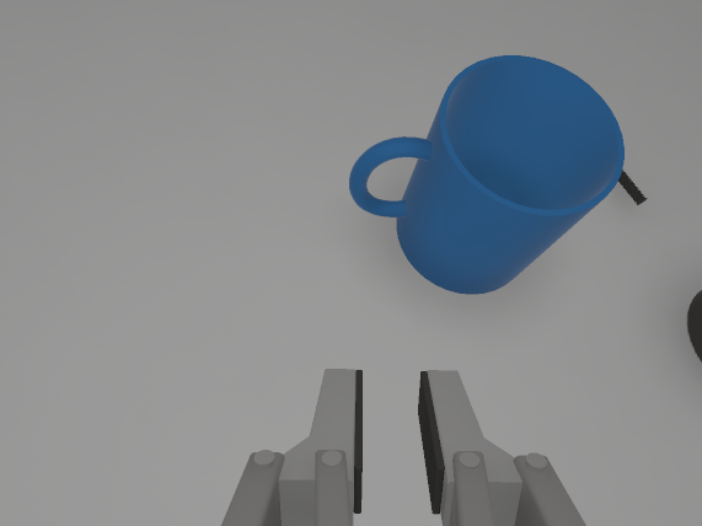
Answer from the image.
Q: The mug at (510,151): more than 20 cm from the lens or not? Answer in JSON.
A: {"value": true}
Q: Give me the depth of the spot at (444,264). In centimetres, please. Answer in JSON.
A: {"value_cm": 30.0}
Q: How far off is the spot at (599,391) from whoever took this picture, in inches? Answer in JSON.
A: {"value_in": 12.3}
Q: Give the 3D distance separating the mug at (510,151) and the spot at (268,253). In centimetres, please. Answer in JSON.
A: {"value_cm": 16.3}
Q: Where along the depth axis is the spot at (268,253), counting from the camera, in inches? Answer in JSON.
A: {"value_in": 12.7}
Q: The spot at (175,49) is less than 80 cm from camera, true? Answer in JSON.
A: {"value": true}
